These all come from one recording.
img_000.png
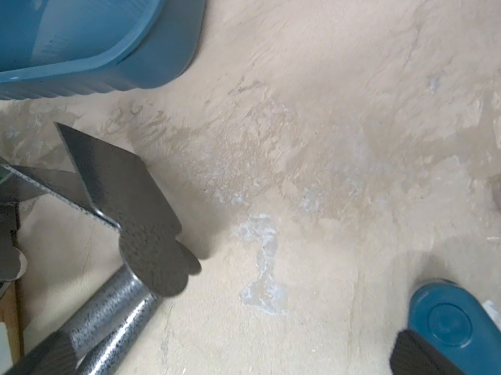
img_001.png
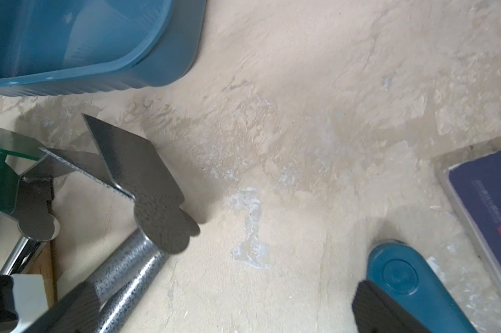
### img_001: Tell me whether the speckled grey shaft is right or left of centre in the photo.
left

